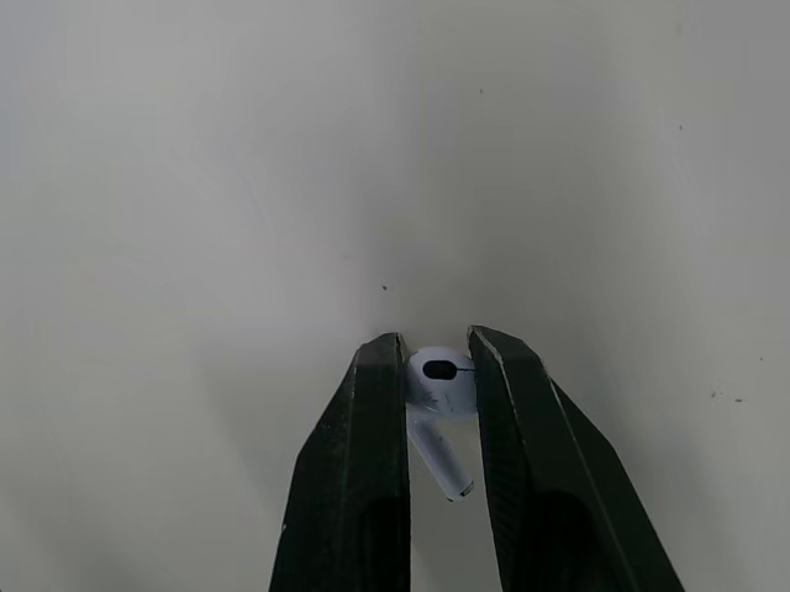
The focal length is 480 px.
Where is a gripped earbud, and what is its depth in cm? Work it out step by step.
Pixel: (443, 384)
Edge pixels: (441, 347), (441, 490)
Span in the image = 490 − 347 = 143 px
True span ≈ 3.0 cm
Distance from the camera = focal length × true span / span in the image = 480 × 3.0 / 143 = 10.1 cm
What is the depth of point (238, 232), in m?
0.10
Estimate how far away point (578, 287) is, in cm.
9.7
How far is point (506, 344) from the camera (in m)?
0.09
